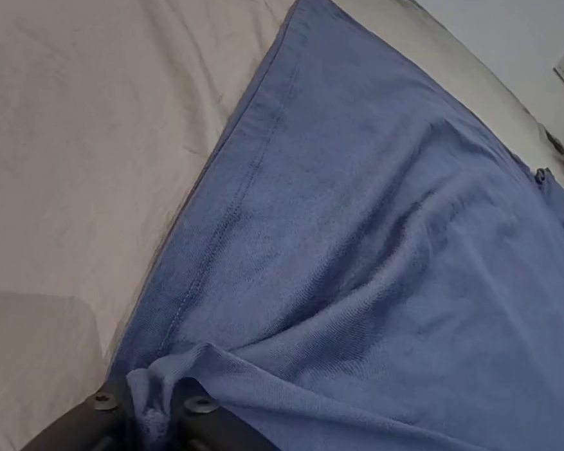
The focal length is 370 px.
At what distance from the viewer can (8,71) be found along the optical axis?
137mm

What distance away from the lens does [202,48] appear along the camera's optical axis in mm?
221

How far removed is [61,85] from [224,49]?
0.402 feet

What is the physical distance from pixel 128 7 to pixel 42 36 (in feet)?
0.245

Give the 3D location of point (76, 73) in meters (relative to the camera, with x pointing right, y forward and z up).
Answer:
(-0.103, 0.159, 0.082)

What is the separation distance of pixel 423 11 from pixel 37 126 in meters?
1.284

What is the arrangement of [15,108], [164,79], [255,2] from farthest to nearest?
[255,2] → [164,79] → [15,108]

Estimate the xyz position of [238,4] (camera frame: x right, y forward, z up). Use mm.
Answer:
(-27, 294, 199)

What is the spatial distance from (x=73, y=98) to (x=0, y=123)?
0.039 meters

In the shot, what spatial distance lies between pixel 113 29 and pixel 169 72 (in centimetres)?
5.0

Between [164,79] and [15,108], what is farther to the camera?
[164,79]

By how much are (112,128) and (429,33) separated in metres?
0.909

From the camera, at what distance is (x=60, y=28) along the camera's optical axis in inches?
6.71

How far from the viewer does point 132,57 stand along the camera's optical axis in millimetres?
185

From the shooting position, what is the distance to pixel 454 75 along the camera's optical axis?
0.651 meters

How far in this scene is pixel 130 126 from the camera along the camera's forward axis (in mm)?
162

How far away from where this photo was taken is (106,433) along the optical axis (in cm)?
6.7

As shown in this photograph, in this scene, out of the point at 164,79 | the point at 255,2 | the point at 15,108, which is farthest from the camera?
the point at 255,2

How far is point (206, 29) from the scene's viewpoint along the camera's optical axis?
23.8 cm

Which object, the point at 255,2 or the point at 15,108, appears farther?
the point at 255,2

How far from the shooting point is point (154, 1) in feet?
0.747

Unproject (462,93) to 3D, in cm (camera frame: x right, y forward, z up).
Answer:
(32.9, 58.5, 21.7)
